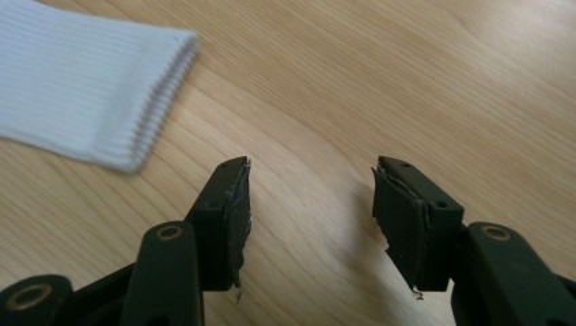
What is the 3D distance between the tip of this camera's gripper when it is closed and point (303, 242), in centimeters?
2.2

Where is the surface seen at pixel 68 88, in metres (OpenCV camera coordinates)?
(-0.099, -0.034, 0.133)

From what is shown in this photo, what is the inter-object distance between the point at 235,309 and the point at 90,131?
0.096 meters

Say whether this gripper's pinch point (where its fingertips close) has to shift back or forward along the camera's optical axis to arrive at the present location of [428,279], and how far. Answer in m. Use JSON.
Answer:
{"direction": "back", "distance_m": 0.040}

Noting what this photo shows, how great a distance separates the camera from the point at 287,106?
0.135 m

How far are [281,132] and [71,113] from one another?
0.306 ft

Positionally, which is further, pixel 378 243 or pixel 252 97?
pixel 252 97

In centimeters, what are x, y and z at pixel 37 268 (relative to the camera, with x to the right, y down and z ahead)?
(-9.5, 4.0, 11.2)

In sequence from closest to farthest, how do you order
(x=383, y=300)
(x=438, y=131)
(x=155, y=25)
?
(x=383, y=300), (x=438, y=131), (x=155, y=25)

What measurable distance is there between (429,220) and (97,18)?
0.170 m

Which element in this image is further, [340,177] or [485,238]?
[340,177]

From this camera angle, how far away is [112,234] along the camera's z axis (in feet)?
0.380

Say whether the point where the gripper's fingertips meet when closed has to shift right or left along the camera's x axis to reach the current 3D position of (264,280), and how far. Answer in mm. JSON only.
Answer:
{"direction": "left", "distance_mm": 17}

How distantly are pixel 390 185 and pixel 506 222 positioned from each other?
0.066 metres

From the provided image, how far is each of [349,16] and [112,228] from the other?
0.150 m

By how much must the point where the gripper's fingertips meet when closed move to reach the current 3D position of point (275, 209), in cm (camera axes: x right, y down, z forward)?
(-1.4, 1.0, 0.6)

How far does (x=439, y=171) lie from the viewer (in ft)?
0.403

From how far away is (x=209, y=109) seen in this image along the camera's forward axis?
0.443 feet

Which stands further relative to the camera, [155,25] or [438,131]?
[155,25]

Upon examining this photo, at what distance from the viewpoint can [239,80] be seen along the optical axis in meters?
0.140

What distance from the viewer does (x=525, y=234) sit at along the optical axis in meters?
0.113

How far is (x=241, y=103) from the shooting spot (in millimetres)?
136

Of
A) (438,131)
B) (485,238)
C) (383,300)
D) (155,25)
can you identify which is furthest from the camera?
(155,25)

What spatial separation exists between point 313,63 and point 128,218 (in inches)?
4.22

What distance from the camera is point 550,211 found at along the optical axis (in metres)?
0.116

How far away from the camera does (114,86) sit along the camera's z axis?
5.15 inches

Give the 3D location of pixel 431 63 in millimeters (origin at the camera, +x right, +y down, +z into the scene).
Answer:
(70, -49, 142)
